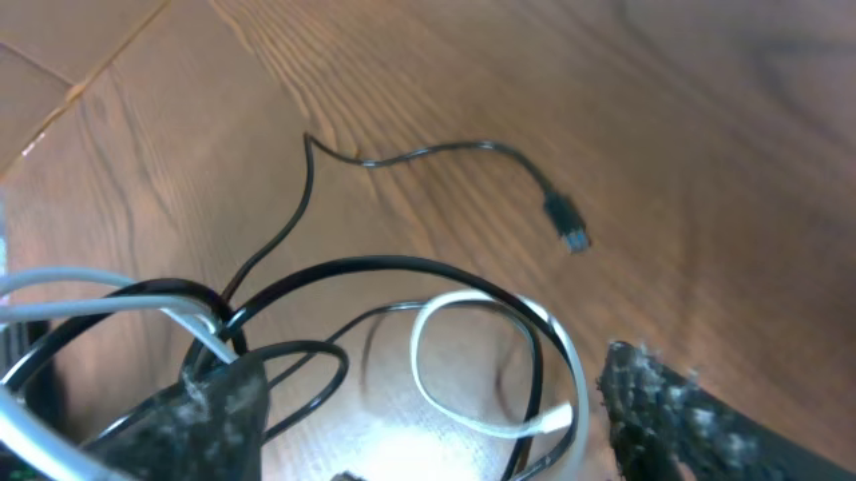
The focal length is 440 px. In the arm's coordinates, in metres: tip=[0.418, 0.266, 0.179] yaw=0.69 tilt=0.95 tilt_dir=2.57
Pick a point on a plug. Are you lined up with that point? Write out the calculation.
Plug: at (559, 209)
Where the gripper would land if lowered straight down: (551, 431)
Gap right in the image ≈ 0.023 m
Gap up in the image ≈ 0.135 m
Image right, in the arm's axes = (cos(yaw), sin(yaw)) = (cos(0.69), sin(0.69)) = (0.771, 0.637)
Image up, in the arm's axes = (-sin(yaw), cos(yaw)) = (-0.637, 0.771)
Move = gap right · image right + gap up · image up = 0.023 · (0.771, 0.637) + 0.135 · (-0.637, 0.771) = (-0.068, 0.119) m
New position = tip + move = (0.418, 0.266) + (-0.068, 0.119) = (0.350, 0.385) m
Length of the move = √((-0.068)² + 0.119²) = 0.137 m
Lined up (within 0.02 m)? 0.137 ≥ 0.02, so no
